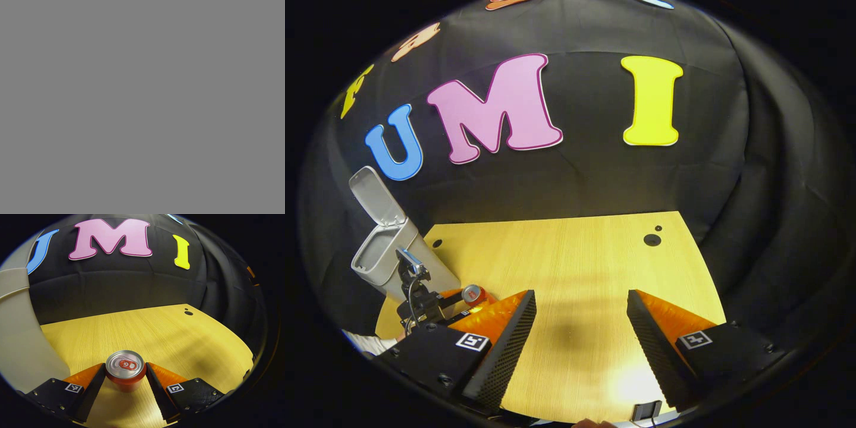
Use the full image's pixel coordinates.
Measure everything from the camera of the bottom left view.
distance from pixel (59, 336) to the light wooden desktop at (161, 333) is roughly 43.3 cm
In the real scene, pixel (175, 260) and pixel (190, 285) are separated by 24.5 cm, point to point.
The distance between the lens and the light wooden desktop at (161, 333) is 37.2 cm.
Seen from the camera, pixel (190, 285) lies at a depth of 58.3 cm.
